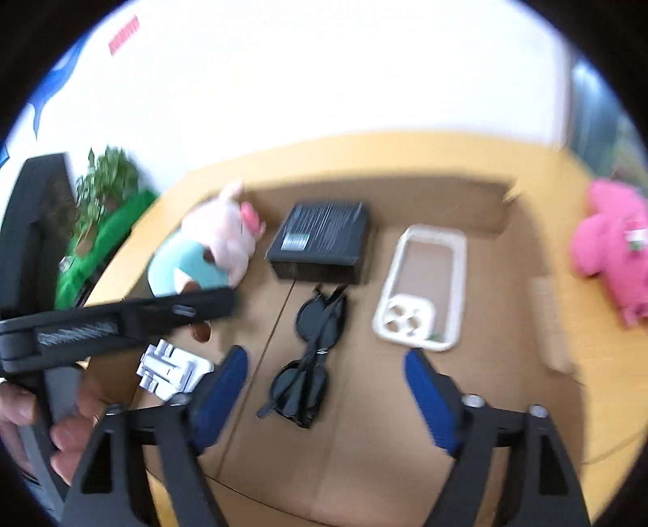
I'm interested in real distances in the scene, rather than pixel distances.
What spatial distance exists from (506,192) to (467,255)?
0.100 meters

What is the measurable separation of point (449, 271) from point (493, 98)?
684 millimetres

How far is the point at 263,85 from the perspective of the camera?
583 mm

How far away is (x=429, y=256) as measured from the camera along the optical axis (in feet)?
0.893

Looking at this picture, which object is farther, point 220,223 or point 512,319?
point 220,223

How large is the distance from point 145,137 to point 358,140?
0.912 meters

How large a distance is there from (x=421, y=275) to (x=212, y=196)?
0.303m

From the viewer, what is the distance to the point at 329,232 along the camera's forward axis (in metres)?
0.270

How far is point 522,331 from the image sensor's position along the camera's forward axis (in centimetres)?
17.8

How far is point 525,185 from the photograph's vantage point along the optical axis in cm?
35.1

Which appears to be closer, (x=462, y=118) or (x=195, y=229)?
(x=195, y=229)

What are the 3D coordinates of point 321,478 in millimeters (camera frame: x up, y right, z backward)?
(-153, -3, -148)

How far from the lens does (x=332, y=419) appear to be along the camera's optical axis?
0.180 meters

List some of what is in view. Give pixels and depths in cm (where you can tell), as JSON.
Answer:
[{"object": "silver folded stand", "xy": [174, 371], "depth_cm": 20.6}, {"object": "black box", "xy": [324, 239], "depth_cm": 26.3}, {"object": "pink plush", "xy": [612, 243]}, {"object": "plant", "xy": [109, 174]}, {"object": "open cardboard box", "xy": [506, 324], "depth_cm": 19.4}, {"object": "white phone case", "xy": [425, 288], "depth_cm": 24.3}]

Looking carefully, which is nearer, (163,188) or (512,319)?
(512,319)

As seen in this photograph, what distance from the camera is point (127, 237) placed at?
2.978ft

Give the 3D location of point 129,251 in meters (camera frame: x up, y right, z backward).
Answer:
(0.077, -0.514, -0.498)

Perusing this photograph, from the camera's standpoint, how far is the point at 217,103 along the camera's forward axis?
0.636 meters
